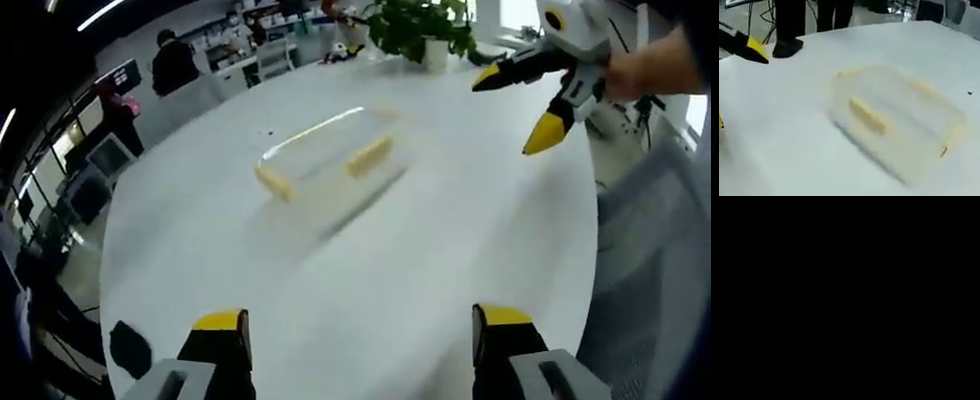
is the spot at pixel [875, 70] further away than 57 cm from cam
No.

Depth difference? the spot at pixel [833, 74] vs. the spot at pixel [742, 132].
15.6 cm.

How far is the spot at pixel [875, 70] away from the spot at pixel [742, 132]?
23.3 cm.

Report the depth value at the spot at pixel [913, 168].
25.1 cm.

